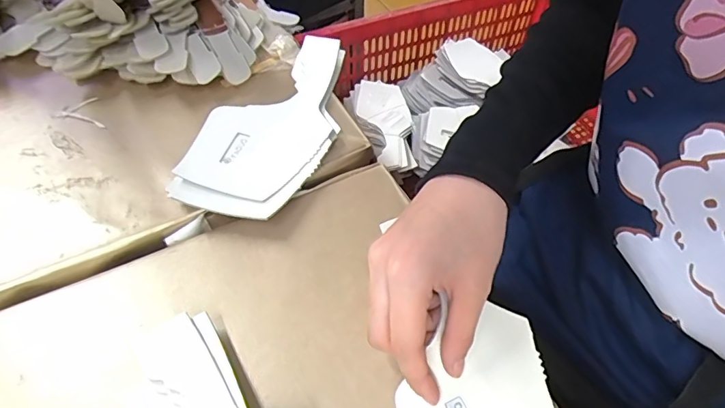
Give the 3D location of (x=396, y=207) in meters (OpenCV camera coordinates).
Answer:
(0.026, 0.003, 0.352)

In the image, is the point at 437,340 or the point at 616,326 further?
the point at 616,326

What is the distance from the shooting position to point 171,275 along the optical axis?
0.32m

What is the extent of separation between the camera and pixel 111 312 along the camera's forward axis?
0.992 feet

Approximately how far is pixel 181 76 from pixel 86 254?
0.523 ft

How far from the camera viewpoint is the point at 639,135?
25.5cm

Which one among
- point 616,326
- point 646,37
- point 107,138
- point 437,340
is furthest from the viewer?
point 107,138

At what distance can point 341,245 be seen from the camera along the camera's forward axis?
1.099ft

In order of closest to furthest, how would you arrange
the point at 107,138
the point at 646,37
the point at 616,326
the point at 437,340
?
the point at 646,37
the point at 437,340
the point at 616,326
the point at 107,138

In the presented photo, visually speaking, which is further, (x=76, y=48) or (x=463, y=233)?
(x=76, y=48)

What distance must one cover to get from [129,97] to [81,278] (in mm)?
166

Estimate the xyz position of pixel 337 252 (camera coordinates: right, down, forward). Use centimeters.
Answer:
(-1.7, 3.4, 33.2)

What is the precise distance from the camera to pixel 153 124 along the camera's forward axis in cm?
39.2

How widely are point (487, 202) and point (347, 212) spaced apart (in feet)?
0.38

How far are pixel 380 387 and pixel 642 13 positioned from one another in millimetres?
246

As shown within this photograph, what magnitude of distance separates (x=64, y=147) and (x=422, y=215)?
29.2 centimetres

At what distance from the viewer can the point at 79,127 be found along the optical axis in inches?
15.06

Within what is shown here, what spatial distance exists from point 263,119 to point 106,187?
127 mm

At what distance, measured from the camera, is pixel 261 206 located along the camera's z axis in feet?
1.09

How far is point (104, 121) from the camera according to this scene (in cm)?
38.8

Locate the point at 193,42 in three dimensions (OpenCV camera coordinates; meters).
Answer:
(-0.147, -0.140, 0.413)

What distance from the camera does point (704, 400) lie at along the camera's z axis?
0.928 feet

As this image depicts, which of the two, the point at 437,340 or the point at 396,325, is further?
the point at 437,340
